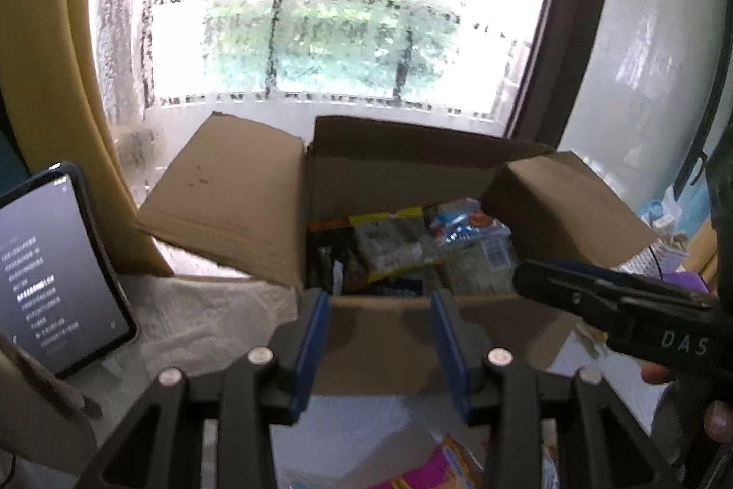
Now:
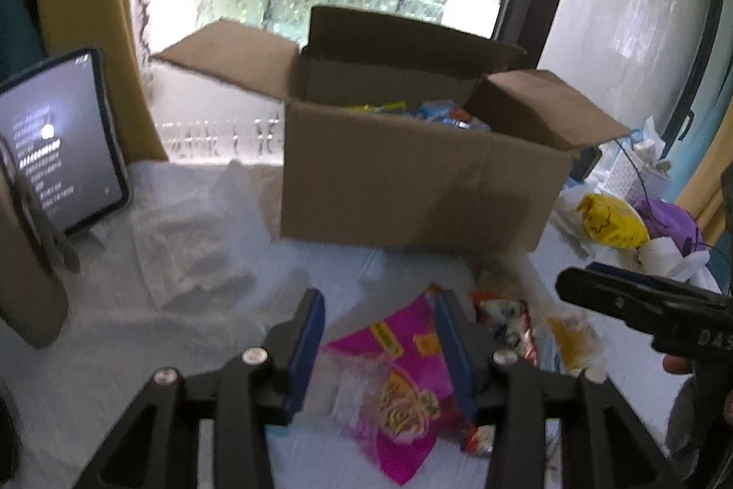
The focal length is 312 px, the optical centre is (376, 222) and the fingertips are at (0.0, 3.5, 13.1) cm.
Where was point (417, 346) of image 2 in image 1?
out of view
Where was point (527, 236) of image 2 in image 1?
[543, 351]
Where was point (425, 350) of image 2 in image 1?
out of view
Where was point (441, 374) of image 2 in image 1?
out of view
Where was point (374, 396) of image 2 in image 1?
out of view
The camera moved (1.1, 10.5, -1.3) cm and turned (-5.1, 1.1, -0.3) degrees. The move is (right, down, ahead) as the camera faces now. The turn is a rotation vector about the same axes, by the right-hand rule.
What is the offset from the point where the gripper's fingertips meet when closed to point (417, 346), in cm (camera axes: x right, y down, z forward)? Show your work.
Match in image 1: out of view, so can't triangulate
Depth by eye: about 18.9 cm
Right of the camera: about 2.7 cm
Down from the camera: about 8.1 cm
From the fingertips = (right, down, depth) - fingertips = (2.7, 8.1, 18.9) - (0.0, 3.5, 13.1) = (2.7, 4.6, 5.8) cm
Between the fingers? no
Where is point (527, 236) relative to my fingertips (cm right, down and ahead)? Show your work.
Match in image 1: (543, 351)
Lens distortion: too large to triangulate
Depth by eye: about 28.9 cm
Right of the camera: about 15.4 cm
Down from the camera: about 1.5 cm
From the fingertips = (right, down, depth) - fingertips = (15.4, 1.5, 28.9) - (0.0, 3.5, 13.1) = (15.4, -2.0, 15.8) cm
Between the fingers? no
